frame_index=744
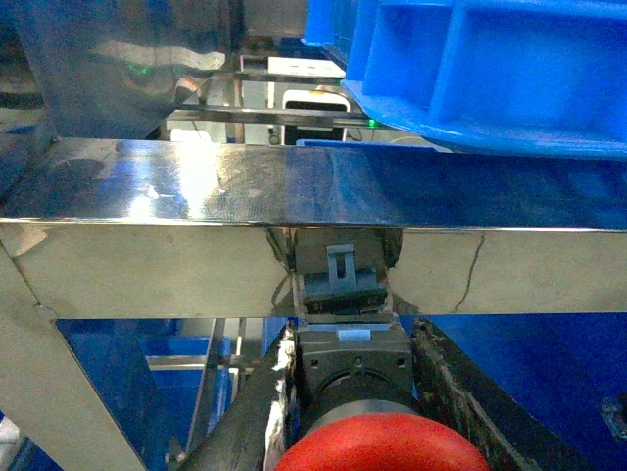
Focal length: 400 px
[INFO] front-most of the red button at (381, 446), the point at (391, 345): red button at (381, 446)
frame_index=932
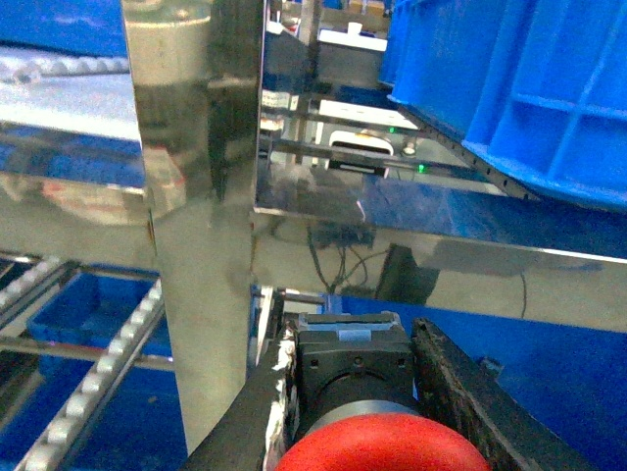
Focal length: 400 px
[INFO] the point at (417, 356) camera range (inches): 4
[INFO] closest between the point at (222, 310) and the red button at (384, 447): red button at (384, 447)
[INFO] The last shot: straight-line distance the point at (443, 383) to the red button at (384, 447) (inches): 1
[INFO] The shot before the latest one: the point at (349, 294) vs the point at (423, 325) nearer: point at (423, 325)
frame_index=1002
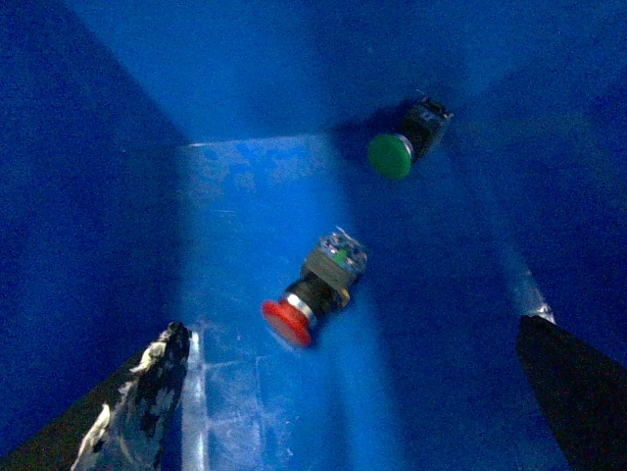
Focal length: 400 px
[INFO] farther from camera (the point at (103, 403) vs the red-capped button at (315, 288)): red-capped button at (315, 288)
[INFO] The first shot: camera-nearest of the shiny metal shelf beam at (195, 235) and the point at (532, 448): point at (532, 448)
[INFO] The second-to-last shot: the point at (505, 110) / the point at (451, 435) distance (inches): 6
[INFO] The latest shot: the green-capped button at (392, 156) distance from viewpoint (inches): 11
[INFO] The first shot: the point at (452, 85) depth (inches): 4
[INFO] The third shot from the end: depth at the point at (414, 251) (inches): 5
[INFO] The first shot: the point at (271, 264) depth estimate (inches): 5
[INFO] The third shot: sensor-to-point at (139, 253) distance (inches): 11
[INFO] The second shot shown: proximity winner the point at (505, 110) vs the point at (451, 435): point at (451, 435)
